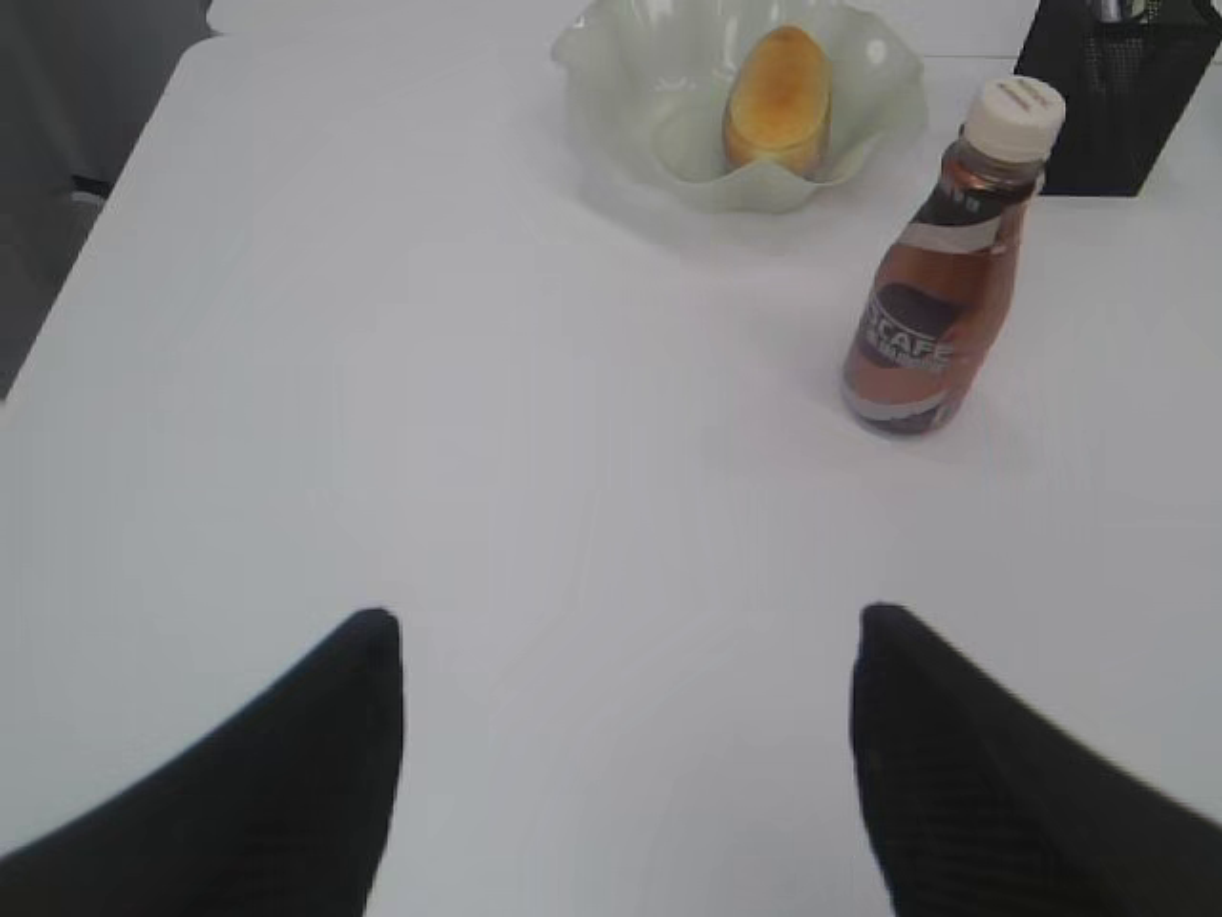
The coffee bottle is roughly 4.8 centimeters across.
Taking depth into account, the bread at (778, 98) and the pale wavy plate at (611, 79) are 10.8 centimeters apart.
The picture puts the pale wavy plate at a depth of 55.3 centimeters.
The bread appears at a camera distance of 49.9 centimeters.
